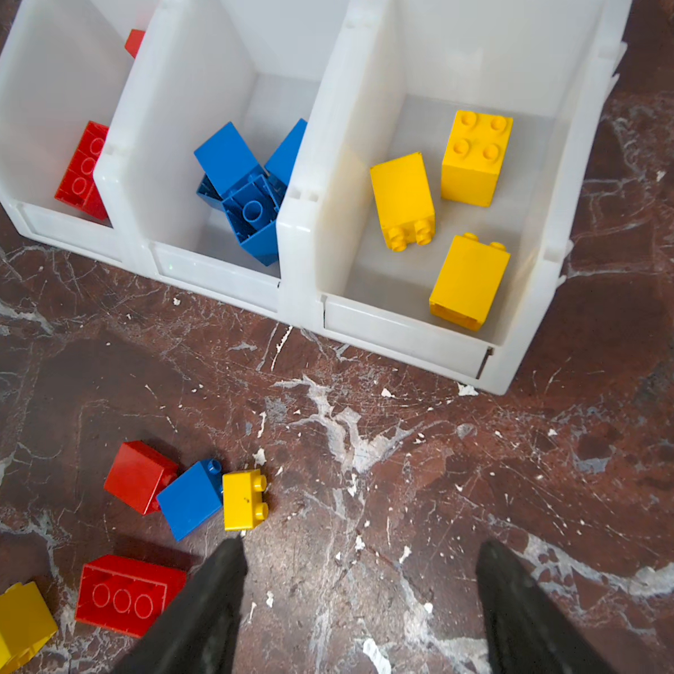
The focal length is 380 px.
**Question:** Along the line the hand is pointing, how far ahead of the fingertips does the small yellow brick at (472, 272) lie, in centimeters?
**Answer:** 14.0 cm.

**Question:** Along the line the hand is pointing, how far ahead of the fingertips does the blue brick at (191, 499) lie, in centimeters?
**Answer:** 11.5 cm.

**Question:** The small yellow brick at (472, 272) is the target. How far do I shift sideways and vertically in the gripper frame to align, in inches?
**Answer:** Right 2.6 in, up 0.9 in.

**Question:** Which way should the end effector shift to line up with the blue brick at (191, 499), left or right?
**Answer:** Left.

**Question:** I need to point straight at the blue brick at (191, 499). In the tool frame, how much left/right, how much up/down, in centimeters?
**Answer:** Left 10.3 cm, down 10.9 cm.

